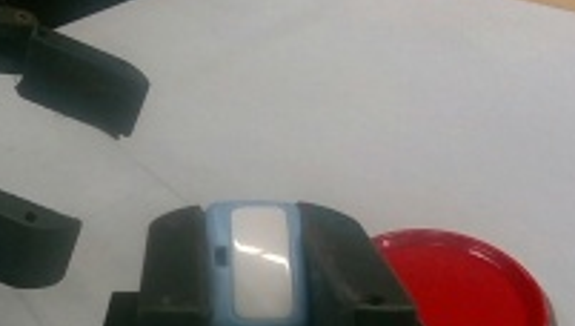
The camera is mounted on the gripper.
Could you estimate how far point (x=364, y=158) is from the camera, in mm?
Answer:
~329 mm
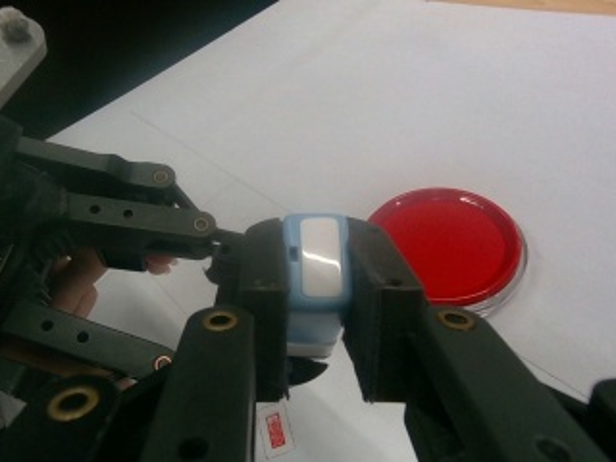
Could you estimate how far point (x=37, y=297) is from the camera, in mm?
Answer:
~113 mm
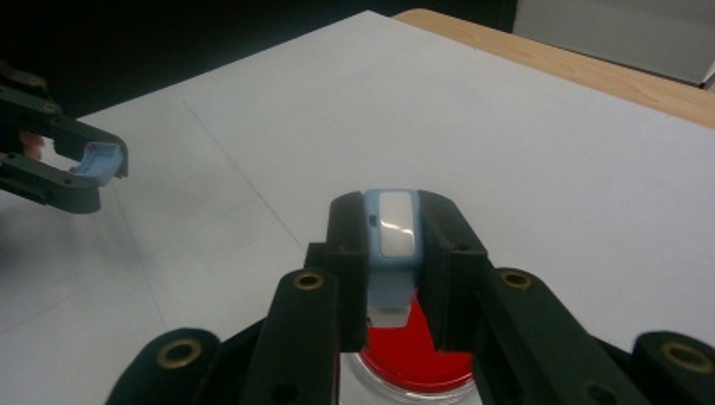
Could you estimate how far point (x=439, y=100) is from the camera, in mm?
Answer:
~346 mm
